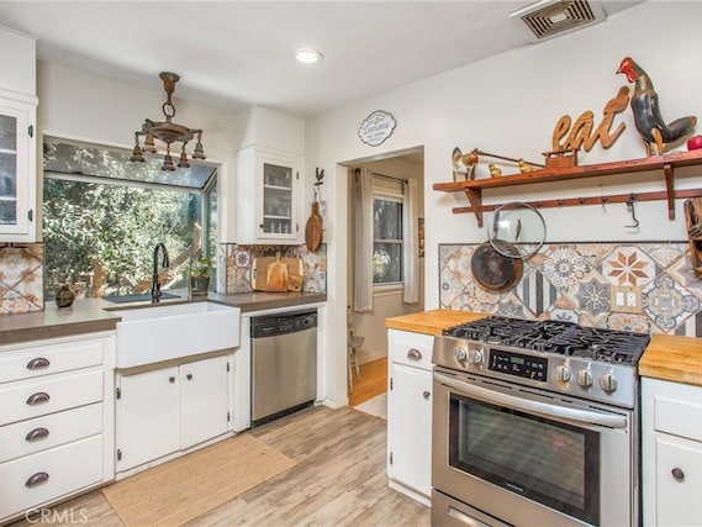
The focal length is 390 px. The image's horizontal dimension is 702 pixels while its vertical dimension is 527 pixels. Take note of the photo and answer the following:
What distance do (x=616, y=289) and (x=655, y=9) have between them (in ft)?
4.33

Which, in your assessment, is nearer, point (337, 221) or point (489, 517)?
point (489, 517)

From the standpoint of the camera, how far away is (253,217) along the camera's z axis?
3.25m

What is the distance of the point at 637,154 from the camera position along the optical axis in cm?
182

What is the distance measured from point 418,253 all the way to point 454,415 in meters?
3.43

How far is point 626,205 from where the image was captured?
6.08ft

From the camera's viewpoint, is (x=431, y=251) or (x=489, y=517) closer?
(x=489, y=517)

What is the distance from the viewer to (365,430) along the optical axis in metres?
2.92

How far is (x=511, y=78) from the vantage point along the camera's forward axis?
2250 millimetres

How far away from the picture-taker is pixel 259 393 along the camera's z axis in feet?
9.64

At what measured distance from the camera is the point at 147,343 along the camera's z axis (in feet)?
7.66

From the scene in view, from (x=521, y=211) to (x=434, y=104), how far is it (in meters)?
0.96

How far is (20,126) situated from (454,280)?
8.64 feet

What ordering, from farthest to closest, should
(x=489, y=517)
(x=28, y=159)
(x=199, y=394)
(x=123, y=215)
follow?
1. (x=123, y=215)
2. (x=199, y=394)
3. (x=28, y=159)
4. (x=489, y=517)

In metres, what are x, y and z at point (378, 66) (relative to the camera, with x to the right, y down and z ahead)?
(0.18, -1.26, 2.48)

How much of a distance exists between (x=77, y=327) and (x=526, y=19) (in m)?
2.79

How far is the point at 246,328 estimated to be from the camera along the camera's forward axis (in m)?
2.89

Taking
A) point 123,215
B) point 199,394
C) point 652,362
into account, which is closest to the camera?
point 652,362

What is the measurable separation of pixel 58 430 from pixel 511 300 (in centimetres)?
252

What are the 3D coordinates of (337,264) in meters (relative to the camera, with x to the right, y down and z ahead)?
(-0.11, 0.01, 3.33)

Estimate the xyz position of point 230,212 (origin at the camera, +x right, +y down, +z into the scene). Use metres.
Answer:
(-1.04, -0.44, 3.42)

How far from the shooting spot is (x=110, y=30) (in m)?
2.12

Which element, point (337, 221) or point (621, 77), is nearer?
point (621, 77)
